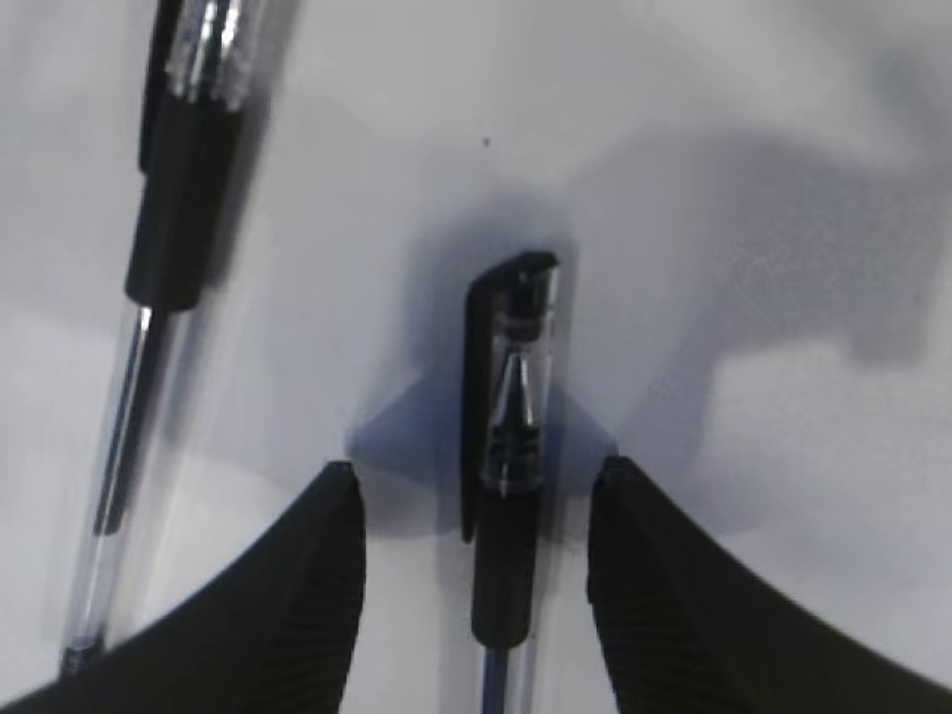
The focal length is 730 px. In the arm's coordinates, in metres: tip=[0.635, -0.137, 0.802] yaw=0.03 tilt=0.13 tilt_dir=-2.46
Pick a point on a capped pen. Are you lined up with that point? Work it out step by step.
Capped pen: pixel (510, 446)
Spot straight below the gripper: (472, 482)
Error right in the image ≈ 0.006 m
Error up in the image ≈ 0.012 m
Image right, in the arm's axes = (cos(yaw), sin(yaw)) = (cos(0.03), sin(0.03)) = (1.000, 0.030)
Image up, in the arm's axes = (-sin(yaw), cos(yaw)) = (-0.030, 1.000)
Move = error right * image right + error up * image up = 0.006 * (1.000, 0.030) + 0.012 * (-0.030, 1.000) = (0.006, 0.012) m
Target = tip + move = (0.635, -0.137) + (0.006, 0.012) = (0.641, -0.125) m
Distance to move = sqrt(0.006^2 + 0.012^2) = 0.013 m
Lined up (within 0.02 m)? 0.013 < 0.02, so yes
